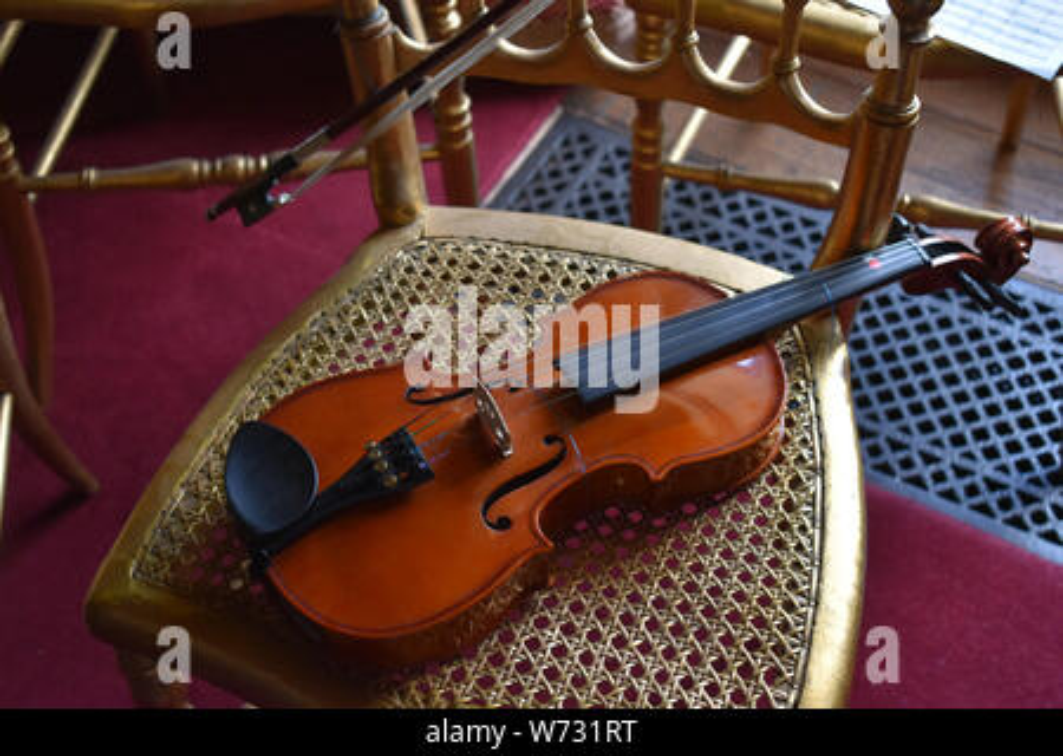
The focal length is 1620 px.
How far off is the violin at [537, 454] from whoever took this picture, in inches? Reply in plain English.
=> The range from the camera to the violin at [537, 454] is 35.3 inches.
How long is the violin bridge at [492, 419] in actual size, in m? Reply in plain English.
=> Measured end to end, the violin bridge at [492, 419] is approximately 0.044 meters.
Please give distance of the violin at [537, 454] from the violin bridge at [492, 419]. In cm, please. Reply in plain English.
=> The 3D distance between the violin at [537, 454] and the violin bridge at [492, 419] comes to 3.2 centimeters.
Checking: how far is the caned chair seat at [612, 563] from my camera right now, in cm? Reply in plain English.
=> The z-distance from the camera to the caned chair seat at [612, 563] is 91.4 centimeters.
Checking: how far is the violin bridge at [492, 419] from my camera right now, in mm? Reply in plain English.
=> Along the camera's viewing axis, the violin bridge at [492, 419] is 892 millimeters out.
